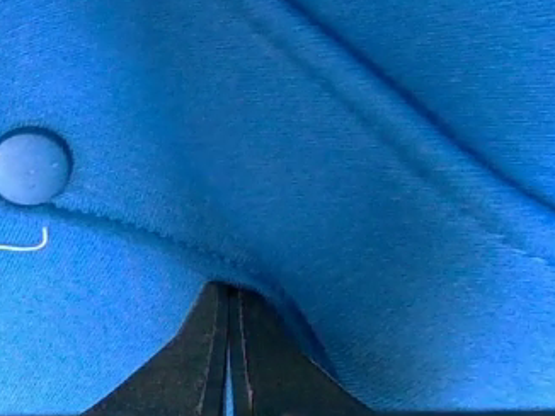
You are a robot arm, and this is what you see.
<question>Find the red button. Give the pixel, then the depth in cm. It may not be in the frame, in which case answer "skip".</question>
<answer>skip</answer>
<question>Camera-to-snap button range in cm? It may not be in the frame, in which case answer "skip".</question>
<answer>12.6 cm</answer>
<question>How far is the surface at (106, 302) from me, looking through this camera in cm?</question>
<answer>14.2 cm</answer>
